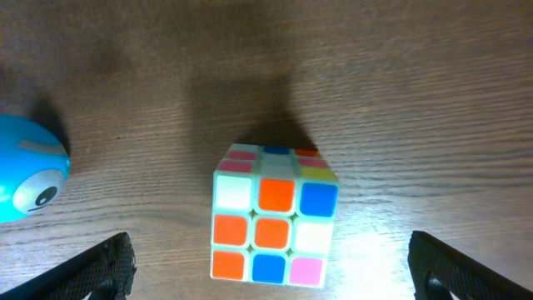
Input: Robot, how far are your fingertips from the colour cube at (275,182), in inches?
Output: 1.2 in
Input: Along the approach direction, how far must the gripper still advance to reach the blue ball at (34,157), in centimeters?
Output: 5.3 cm
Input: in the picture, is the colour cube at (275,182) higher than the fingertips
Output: yes
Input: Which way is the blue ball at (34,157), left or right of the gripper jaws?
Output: left
